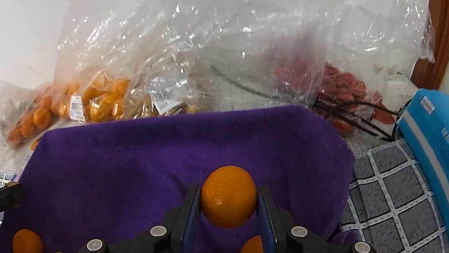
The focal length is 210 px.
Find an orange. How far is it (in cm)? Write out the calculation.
Location: (228, 200)
Edge pixels: (228, 165), (228, 228)
Apparent size = 228 - 165 = 63 px
Physical size ≈ 3.4 cm
Depth = focal length * physical size / apparent size = 210 * 3.4 / 63 = 11.3 cm
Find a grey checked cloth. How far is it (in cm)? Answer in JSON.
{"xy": [397, 229], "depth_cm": 12.5}
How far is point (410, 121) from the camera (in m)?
0.16
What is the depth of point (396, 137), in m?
0.18
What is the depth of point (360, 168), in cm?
17.2
